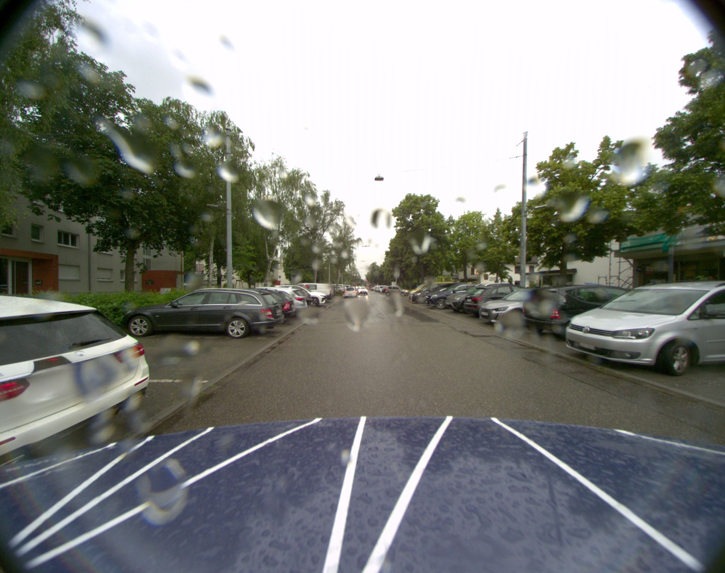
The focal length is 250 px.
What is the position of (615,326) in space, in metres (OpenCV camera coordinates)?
(5.04, 0.73, 5.10)

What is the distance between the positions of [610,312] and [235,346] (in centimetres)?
954

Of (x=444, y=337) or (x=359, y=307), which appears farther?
(x=359, y=307)

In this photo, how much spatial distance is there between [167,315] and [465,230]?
3541 cm

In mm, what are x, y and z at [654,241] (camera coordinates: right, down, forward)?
(19262, -3174, 16891)

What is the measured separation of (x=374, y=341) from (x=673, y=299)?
6.59m

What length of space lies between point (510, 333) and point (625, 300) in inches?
141

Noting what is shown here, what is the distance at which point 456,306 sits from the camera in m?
14.2

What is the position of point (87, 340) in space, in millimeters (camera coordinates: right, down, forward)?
(-2856, 531, 2635)

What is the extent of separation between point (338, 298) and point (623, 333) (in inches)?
1166

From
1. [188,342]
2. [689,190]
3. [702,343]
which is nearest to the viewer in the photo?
[702,343]

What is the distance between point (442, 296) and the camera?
1711 centimetres

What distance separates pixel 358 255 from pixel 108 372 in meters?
37.7

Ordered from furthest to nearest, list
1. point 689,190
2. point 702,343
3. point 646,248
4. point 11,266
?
point 646,248 > point 11,266 > point 689,190 > point 702,343

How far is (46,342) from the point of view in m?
2.35

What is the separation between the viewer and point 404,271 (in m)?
56.2

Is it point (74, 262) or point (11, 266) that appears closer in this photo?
point (11, 266)

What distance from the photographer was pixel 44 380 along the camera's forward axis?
2.07 metres

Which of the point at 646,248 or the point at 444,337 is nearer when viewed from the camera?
the point at 444,337

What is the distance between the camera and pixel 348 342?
7.59 metres

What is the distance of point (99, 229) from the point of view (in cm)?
1963

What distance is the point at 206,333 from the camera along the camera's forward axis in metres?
7.36

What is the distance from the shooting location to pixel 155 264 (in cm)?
3259
